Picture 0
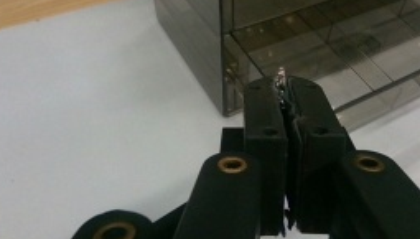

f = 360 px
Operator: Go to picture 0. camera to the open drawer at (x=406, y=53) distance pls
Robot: roughly 0.286 metres
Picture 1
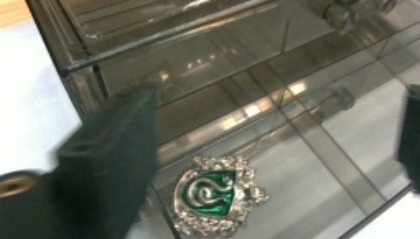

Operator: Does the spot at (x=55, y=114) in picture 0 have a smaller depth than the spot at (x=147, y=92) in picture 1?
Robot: nope
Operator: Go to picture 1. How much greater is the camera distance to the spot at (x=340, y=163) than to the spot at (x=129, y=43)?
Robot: roughly 0.093 metres
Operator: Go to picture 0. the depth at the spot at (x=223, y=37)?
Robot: roughly 0.200 metres
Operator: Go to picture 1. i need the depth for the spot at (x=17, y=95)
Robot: roughly 0.231 metres
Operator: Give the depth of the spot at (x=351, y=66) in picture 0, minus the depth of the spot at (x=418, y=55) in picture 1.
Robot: 0.051 metres
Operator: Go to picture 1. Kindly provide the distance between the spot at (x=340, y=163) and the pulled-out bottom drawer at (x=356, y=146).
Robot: roughly 0.017 metres
